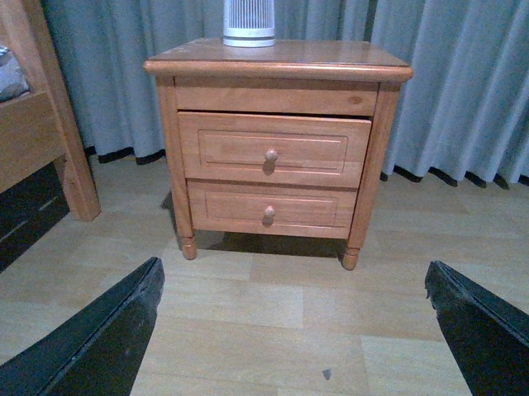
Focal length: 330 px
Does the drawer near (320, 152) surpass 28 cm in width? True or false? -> false
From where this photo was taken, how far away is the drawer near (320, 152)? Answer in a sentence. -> It's roughly 63.0 cm from the lens.
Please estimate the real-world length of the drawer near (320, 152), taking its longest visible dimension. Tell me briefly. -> 35.3 cm end to end.
